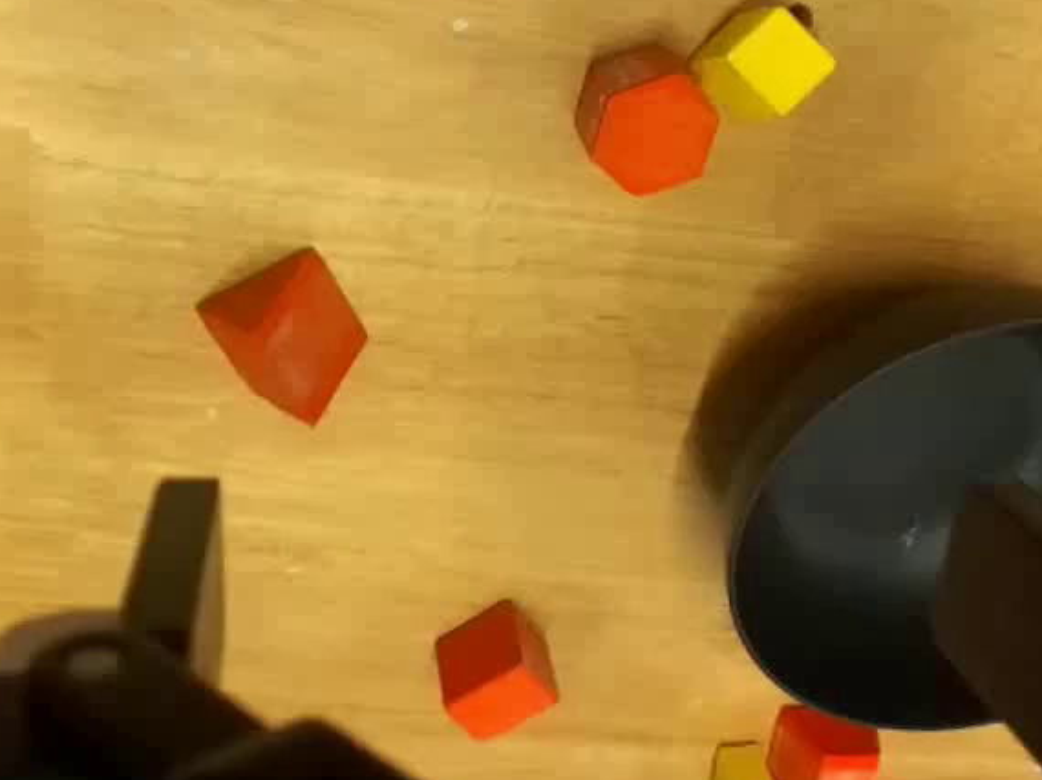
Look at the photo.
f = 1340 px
Should a person facing the camera turn left to look at the small yellow block @ 761,66?
yes
If the robot was trying to centre the small yellow block @ 761,66, did its aim overshoot to the left?
yes
